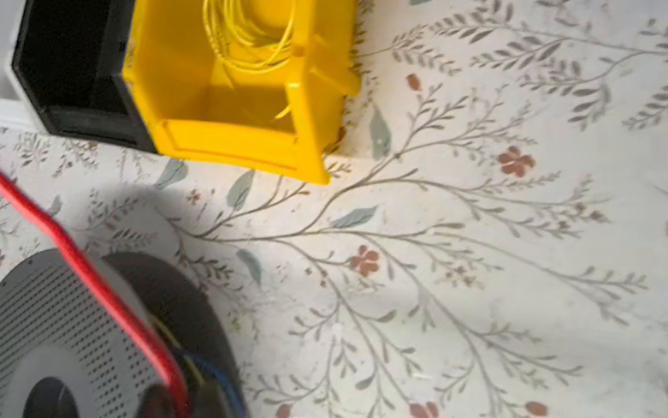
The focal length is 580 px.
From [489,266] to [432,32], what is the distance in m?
0.118

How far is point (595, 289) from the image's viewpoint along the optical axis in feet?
0.985

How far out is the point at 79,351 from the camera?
1.107 feet

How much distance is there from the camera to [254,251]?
0.371 metres

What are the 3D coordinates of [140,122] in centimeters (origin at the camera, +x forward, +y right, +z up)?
(35.3, -12.5, 5.1)

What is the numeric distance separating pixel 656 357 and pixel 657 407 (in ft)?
0.058

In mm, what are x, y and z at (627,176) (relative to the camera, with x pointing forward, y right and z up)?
(297, 123, 18)

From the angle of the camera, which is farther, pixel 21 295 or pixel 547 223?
pixel 21 295

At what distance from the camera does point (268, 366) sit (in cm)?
36.2

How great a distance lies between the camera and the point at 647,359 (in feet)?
0.959

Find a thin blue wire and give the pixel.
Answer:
(239,408)

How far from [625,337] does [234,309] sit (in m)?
0.197

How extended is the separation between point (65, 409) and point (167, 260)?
0.350 feet

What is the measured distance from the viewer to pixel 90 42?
0.425m

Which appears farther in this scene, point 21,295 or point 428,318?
point 21,295

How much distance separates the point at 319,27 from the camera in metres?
0.295

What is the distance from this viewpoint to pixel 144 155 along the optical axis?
41.5cm

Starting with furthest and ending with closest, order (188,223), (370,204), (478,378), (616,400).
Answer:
(188,223) → (370,204) → (478,378) → (616,400)
